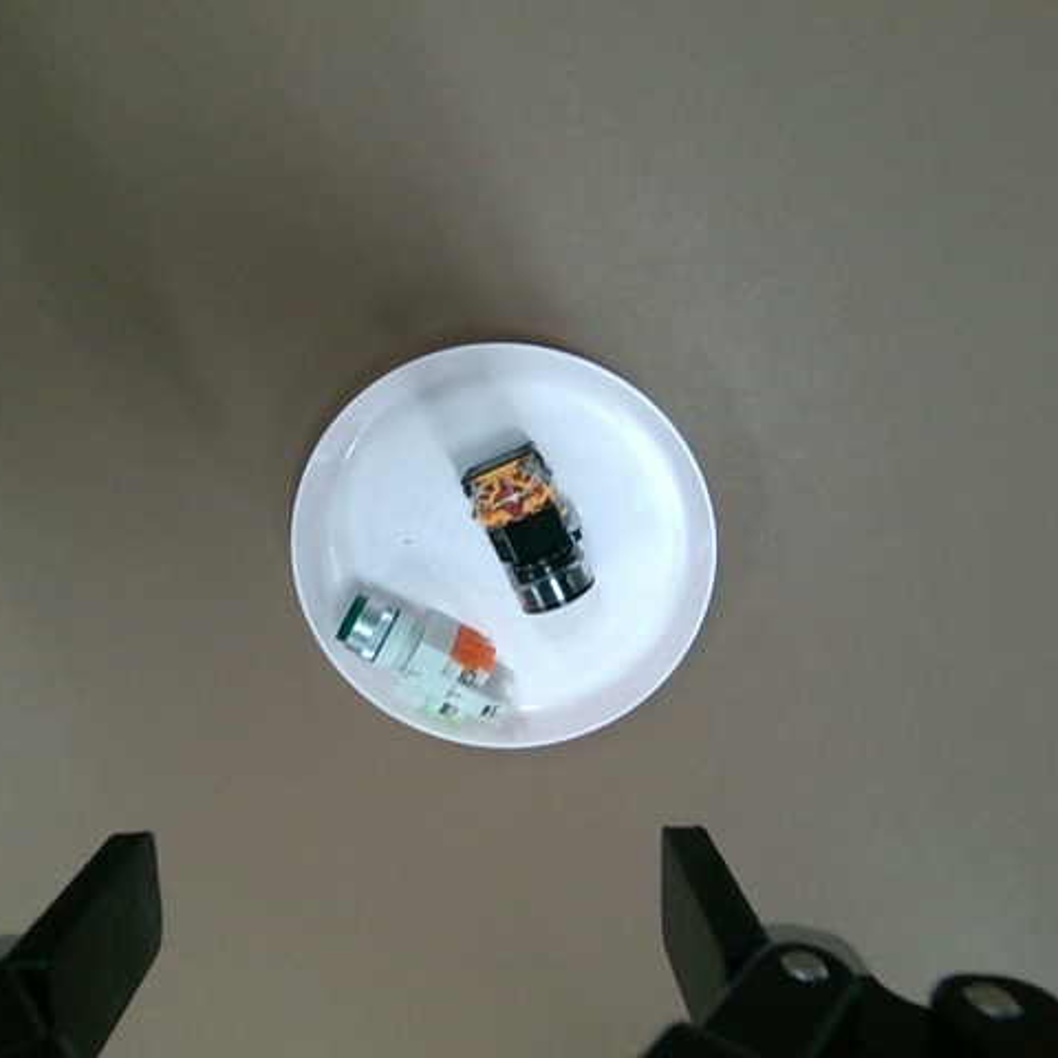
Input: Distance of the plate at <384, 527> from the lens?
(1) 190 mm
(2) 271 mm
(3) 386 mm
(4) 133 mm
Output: 3
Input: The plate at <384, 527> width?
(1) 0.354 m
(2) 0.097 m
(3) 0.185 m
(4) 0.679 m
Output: 3
